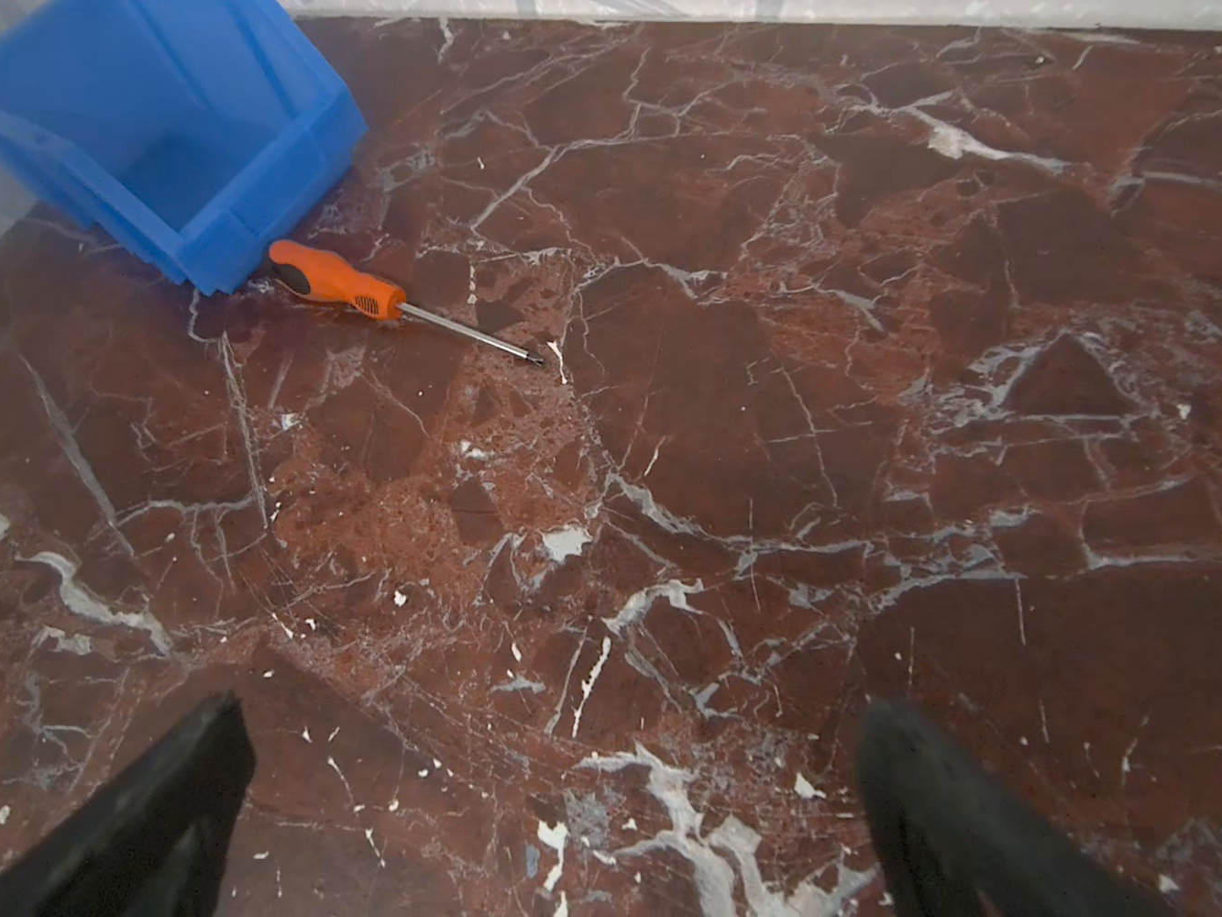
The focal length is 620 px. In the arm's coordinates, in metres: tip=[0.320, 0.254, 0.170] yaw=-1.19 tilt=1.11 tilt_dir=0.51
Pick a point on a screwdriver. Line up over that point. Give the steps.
Screwdriver: at (313, 272)
Going straight down, the gripper lands at: (648, 792)
Offset right in the image ≈ -0.169 m
Offset up in the image ≈ 0.244 m
Image right, in the arm's axes = (cos(yaw), sin(yaw)) = (cos(-1.19), sin(-1.19)) = (0.372, -0.928)
Image up, in the arm's axes = (-sin(yaw), cos(yaw)) = (0.928, 0.372)
Move = offset right × image right + offset up × image up = -0.169 × (0.372, -0.928) + 0.244 × (0.928, 0.372) = (0.164, 0.248) m
New position = tip + move = (0.320, 0.254) + (0.164, 0.248) = (0.484, 0.502) m
Length of the move = √(0.164² + 0.248²) = 0.297 m
Lined up to begin with (within 0.02 m)? 0.297 ≥ 0.02, so no
